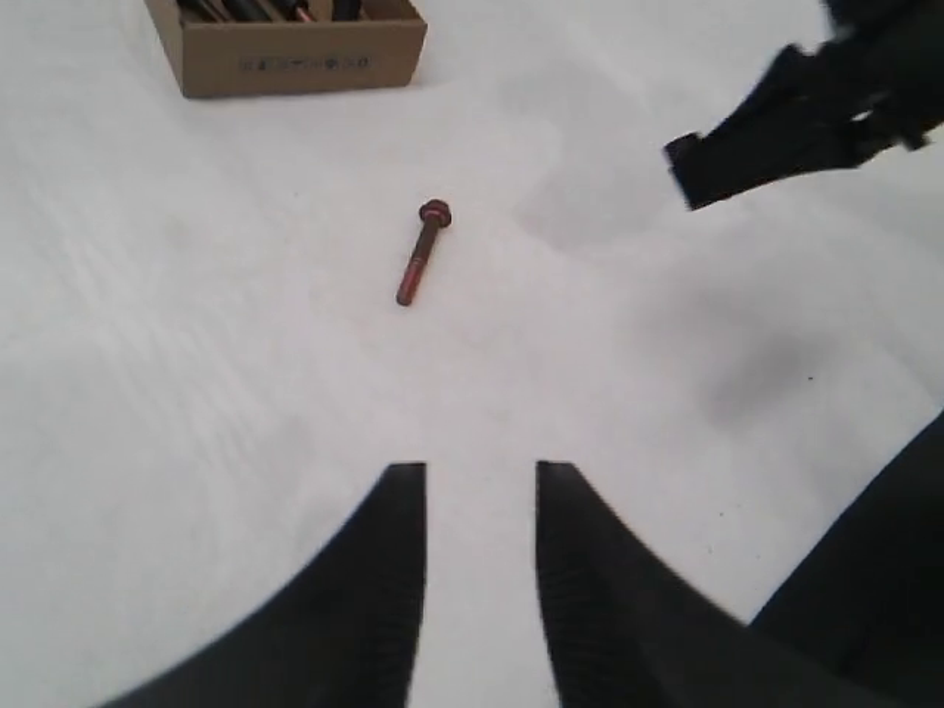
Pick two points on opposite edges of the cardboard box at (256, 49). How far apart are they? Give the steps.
Real size ≈ 15.3 cm
Opposite edges: (164, 49), (421, 49)
Size in pixels = 421 − 164 = 257 px
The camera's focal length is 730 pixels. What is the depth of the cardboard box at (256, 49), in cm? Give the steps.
Distance from the camera = focal length × real size ÷ size in pixels = 730 × 15.3 ÷ 257 = 43.5 cm
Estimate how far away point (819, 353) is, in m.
0.49
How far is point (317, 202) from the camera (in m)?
0.42
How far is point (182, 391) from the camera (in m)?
0.34
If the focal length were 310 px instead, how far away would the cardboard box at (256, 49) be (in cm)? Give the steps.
Distance from the camera = focal length × real size ÷ size in pixels = 310 × 15.3 ÷ 257 = 18.5 cm
